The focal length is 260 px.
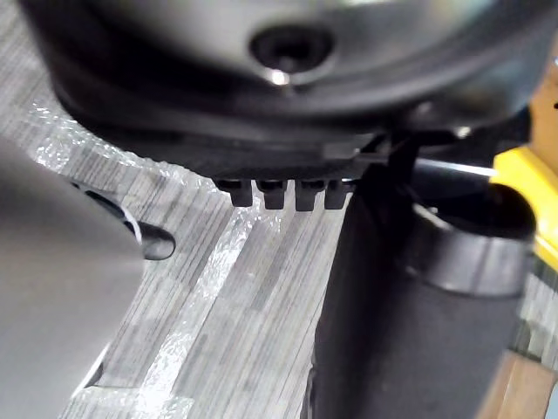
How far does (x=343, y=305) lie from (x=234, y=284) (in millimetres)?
616

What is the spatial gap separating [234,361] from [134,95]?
72.5 centimetres

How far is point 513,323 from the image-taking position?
0.047m

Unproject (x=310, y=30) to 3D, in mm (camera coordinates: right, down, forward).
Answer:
(3, -29, 40)

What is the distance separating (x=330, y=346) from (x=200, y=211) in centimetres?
58.9

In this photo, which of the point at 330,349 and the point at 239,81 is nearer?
the point at 239,81

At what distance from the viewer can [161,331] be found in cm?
58.7

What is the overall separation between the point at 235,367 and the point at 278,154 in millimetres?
725

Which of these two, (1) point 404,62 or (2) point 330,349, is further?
(2) point 330,349

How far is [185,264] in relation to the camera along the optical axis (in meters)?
0.600

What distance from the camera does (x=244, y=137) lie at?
52mm

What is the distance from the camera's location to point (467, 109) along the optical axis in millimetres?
47

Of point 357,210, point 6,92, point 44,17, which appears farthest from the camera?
point 6,92

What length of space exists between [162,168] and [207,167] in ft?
1.912

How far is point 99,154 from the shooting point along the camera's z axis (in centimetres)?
54.2

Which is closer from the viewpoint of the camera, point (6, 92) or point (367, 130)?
point (367, 130)

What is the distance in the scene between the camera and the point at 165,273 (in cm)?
58.7

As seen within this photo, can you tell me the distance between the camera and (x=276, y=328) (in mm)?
697

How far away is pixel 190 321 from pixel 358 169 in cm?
64.4

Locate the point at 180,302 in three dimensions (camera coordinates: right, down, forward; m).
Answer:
(-0.254, 0.181, 0.599)

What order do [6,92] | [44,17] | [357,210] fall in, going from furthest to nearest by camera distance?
[6,92] > [357,210] > [44,17]

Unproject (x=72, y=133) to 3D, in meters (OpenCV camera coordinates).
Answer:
(-0.447, -0.183, 0.533)

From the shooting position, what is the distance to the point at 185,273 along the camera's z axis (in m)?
0.601
